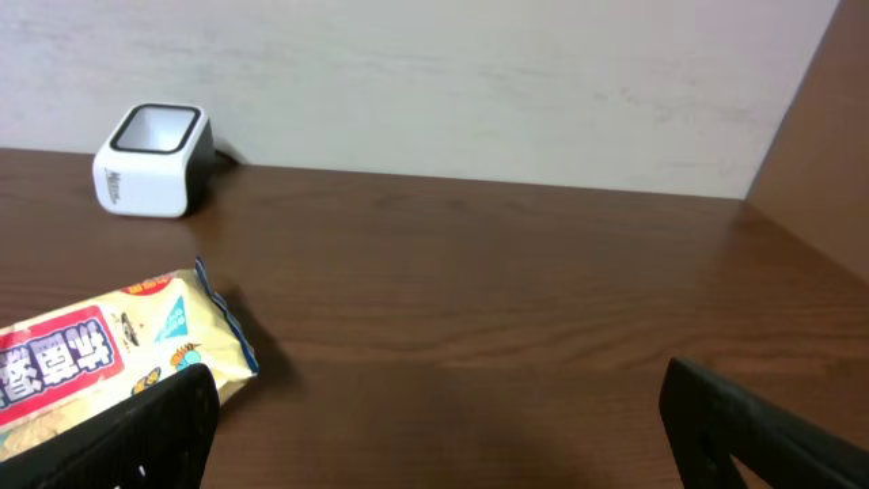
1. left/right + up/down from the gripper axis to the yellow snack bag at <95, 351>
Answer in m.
left: 0.179 and down: 0.078
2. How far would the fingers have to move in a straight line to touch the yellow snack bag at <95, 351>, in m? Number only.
0.226
